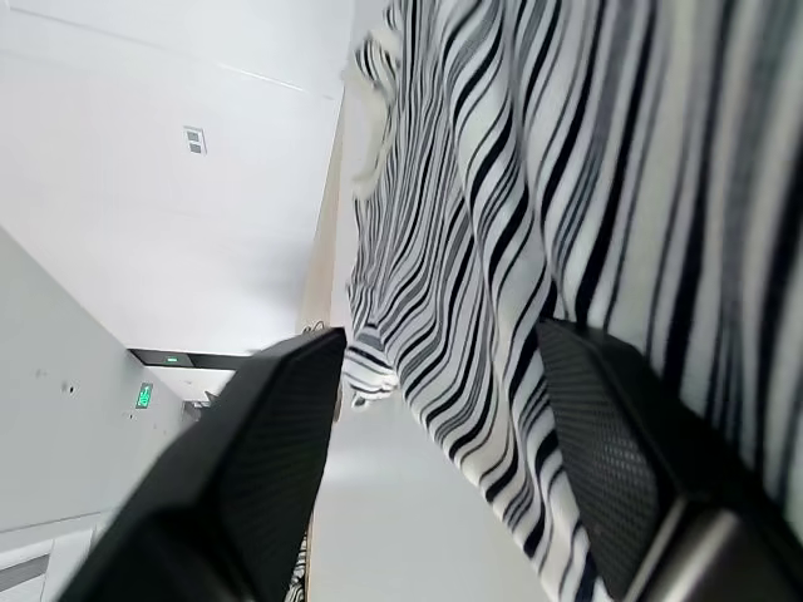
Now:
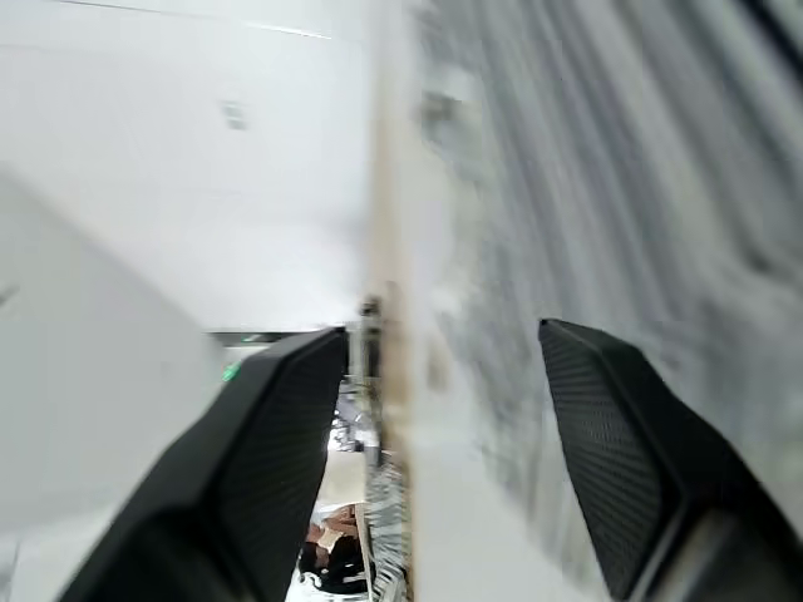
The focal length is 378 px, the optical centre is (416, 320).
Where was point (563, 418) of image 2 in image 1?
on the gripper
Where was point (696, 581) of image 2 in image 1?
on the gripper
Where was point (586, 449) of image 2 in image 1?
on the gripper
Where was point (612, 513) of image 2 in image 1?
on the gripper
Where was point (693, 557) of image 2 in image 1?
on the gripper
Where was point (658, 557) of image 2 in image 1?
on the gripper
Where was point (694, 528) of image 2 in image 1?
on the gripper
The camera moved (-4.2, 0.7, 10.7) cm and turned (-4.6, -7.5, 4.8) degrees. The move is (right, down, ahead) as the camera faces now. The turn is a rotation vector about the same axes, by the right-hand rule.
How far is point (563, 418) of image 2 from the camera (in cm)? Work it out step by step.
In image 1: it moves with the camera, so can't triangulate
Depth by eye ≈ 8.8 cm
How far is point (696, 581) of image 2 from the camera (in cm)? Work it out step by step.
In image 1: it moves with the camera, so can't triangulate
Depth by eye ≈ 5.2 cm
